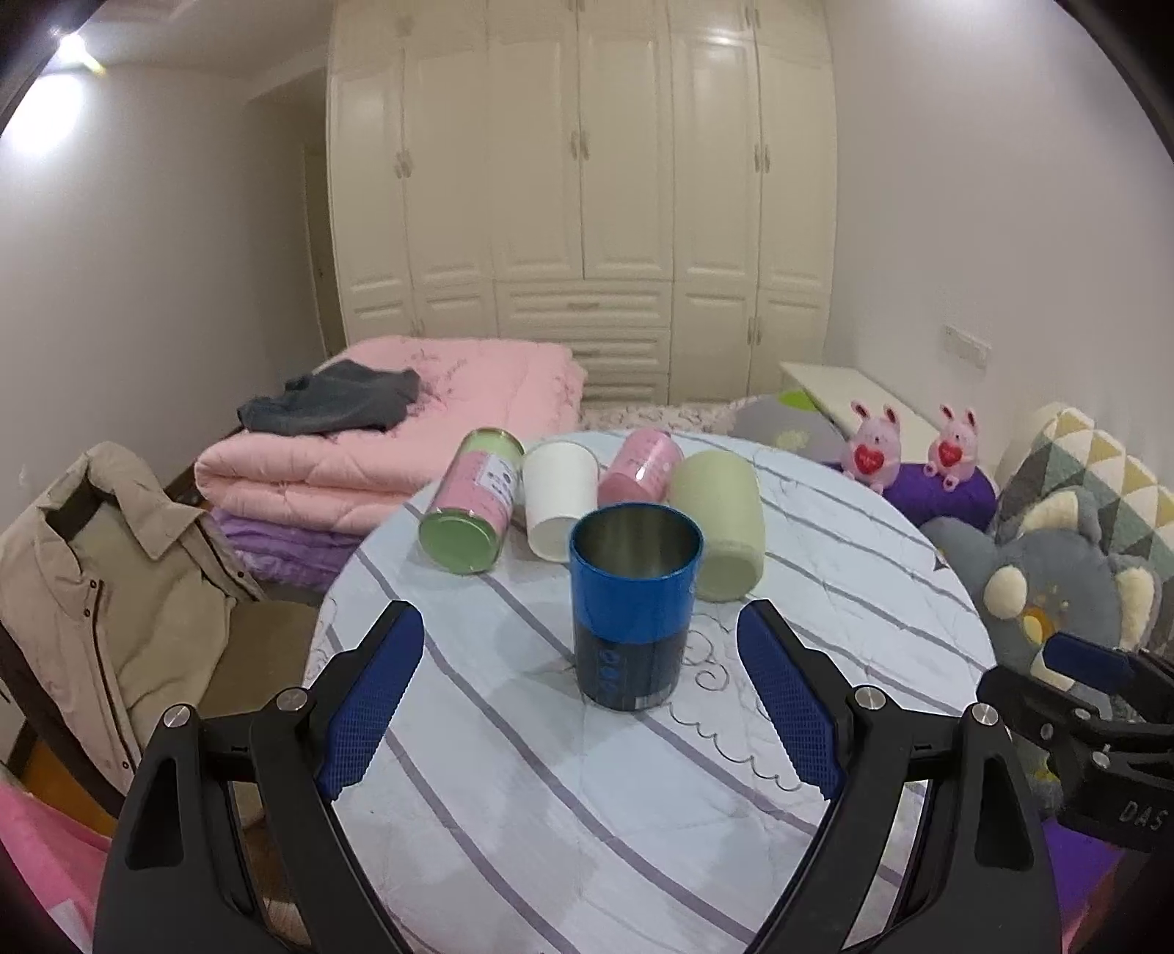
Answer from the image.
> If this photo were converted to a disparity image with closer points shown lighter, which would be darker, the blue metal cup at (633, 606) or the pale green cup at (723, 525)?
the pale green cup
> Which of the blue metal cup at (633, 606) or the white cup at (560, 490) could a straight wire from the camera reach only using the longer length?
the white cup
